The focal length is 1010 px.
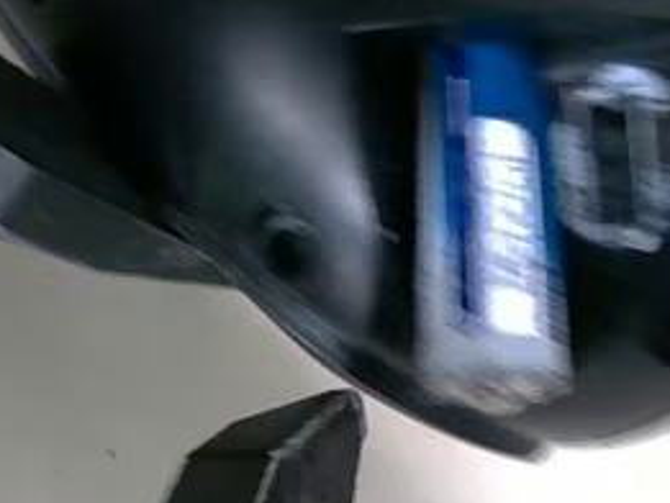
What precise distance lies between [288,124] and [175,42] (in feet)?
0.06

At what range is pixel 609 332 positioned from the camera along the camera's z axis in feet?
0.33

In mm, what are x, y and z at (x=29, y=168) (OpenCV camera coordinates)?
(-30, -8, 107)

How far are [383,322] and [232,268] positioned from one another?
20mm

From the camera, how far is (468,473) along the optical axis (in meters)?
0.13

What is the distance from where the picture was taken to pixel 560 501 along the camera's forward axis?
0.12 metres

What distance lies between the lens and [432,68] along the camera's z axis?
10.3cm

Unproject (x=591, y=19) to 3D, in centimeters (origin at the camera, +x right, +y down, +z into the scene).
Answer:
(2.6, -2.3, 10.0)

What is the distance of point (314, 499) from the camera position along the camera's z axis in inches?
3.56

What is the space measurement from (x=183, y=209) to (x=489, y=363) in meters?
0.04

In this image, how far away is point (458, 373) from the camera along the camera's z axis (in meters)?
0.10

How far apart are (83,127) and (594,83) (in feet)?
0.19

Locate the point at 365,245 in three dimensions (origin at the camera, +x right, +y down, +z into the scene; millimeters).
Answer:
(3, -1, 103)

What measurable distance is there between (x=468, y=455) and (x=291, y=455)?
0.05 meters

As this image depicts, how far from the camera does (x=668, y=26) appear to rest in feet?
0.33

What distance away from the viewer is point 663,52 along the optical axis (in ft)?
0.33

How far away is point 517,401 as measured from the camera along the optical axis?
10.3 cm

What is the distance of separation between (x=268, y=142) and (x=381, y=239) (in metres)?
0.02
